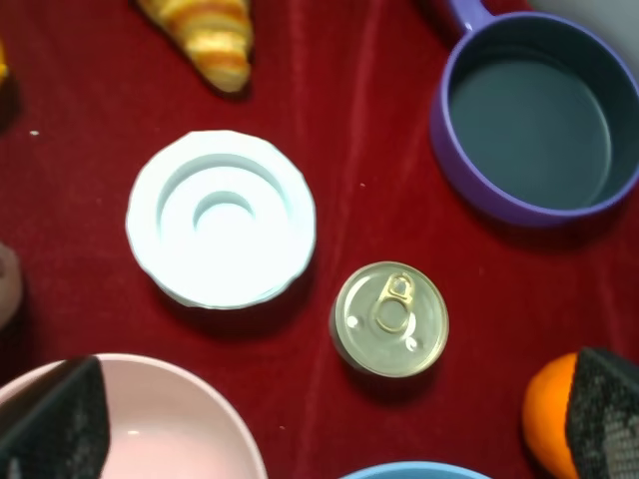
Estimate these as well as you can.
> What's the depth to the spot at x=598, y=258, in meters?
0.424
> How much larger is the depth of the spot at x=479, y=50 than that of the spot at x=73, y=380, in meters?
0.339
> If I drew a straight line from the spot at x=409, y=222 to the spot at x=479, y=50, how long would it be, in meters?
0.138
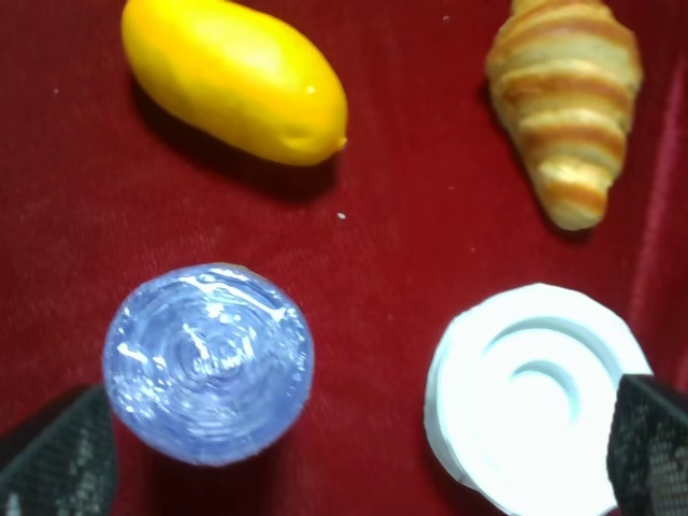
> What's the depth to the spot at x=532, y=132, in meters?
0.345
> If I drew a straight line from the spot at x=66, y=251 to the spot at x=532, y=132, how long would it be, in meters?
0.241
